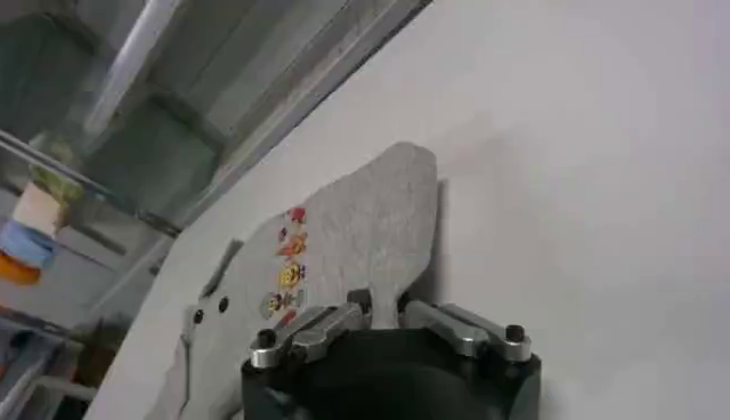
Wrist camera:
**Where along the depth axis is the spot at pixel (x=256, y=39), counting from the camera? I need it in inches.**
Somewhere near 47.9in.

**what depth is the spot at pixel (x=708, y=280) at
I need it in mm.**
Around 129mm.

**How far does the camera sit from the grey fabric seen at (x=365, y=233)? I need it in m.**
0.250m or so.

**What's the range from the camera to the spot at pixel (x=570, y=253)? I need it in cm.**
Estimated at 17.0cm.

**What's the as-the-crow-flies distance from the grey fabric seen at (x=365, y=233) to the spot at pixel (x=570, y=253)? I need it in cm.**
It comes to 12.3cm.

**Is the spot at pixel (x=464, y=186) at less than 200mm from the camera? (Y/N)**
N

